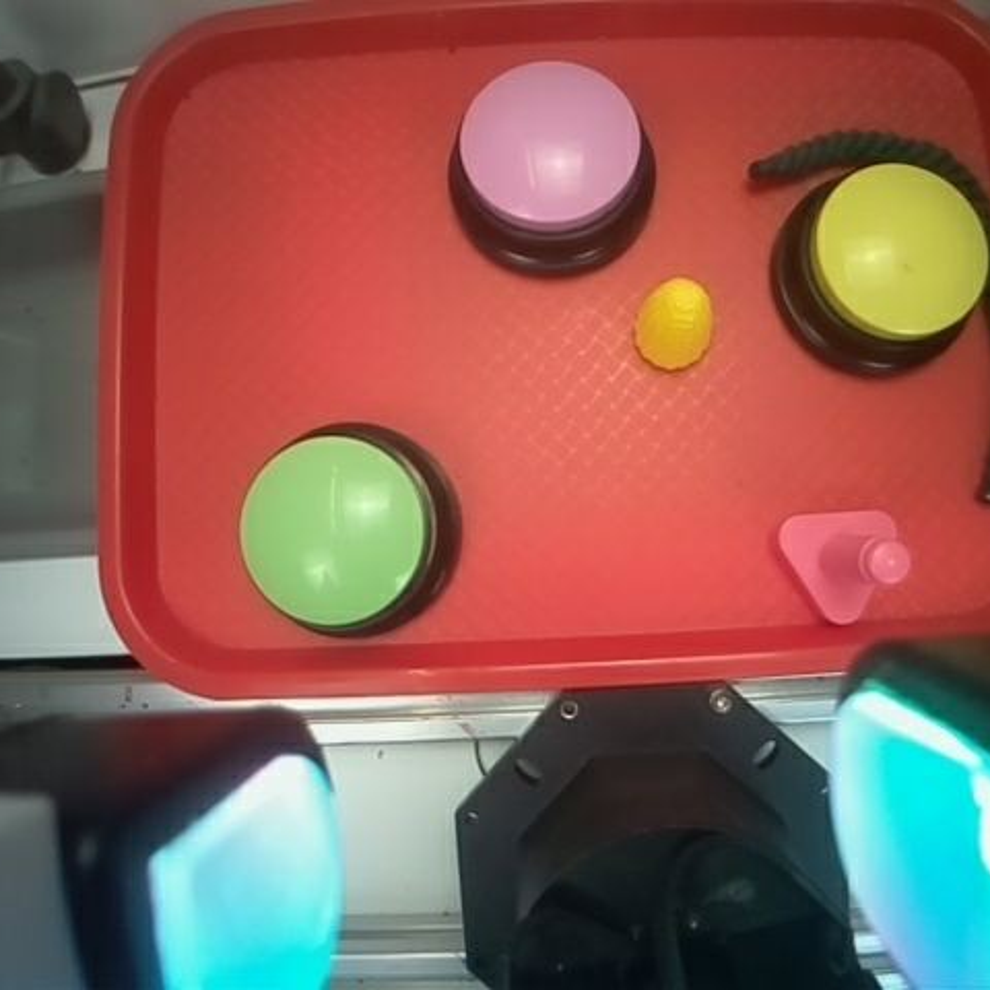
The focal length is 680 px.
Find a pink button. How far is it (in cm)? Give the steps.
Location: (551, 133)
Opposite edges: (468, 109), (628, 181)
Apparent size = √((628 - 468)² + (181 - 109)²) = 175 px
Physical size ≈ 7.0 cm
Depth = focal length · physical size / apparent size = 680 · 7.0 / 175 = 27.2 cm
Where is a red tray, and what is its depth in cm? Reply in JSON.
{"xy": [300, 287], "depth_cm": 28.9}
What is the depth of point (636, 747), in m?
0.262
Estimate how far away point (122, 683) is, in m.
0.285
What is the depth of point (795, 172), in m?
0.283
